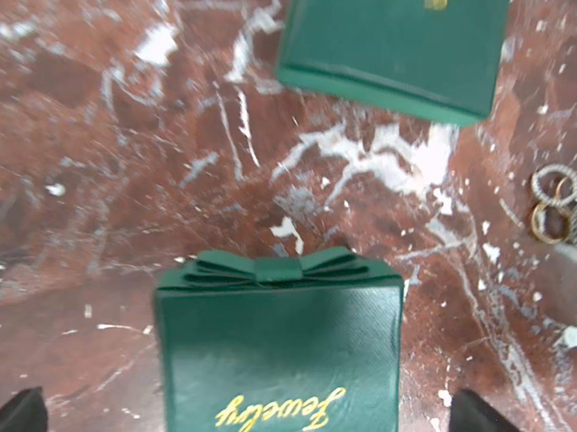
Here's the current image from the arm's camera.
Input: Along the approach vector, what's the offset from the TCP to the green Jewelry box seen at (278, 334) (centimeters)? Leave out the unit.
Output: 3.6
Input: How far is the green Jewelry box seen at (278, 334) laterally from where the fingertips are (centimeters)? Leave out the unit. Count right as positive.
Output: 1.0
